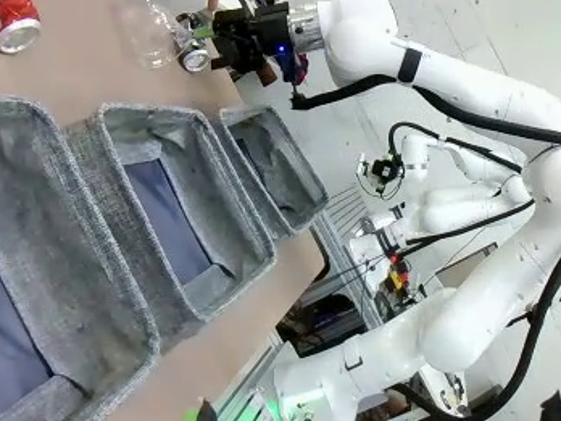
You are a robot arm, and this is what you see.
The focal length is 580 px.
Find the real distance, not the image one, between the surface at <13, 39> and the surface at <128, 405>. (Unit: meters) It comes to 0.373 meters.
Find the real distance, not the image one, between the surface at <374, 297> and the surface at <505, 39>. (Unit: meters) It comes to 2.100 meters.
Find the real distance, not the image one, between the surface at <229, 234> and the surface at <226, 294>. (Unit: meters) It comes to 0.119 meters.
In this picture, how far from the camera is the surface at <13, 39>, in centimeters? 53.7 centimeters.
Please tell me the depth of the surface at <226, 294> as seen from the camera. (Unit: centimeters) About 66.8 centimeters from the camera.
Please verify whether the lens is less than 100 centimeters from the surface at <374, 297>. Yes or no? no
